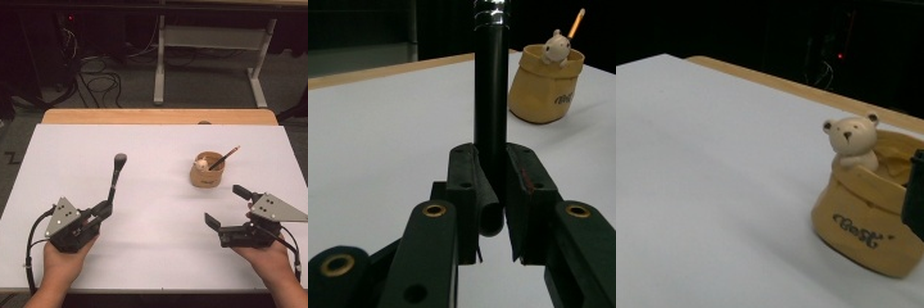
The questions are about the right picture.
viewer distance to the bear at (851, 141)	8 inches
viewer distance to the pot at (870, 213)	8 inches
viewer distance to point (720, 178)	12 inches
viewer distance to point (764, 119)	17 inches
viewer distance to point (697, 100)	18 inches
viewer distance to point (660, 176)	12 inches
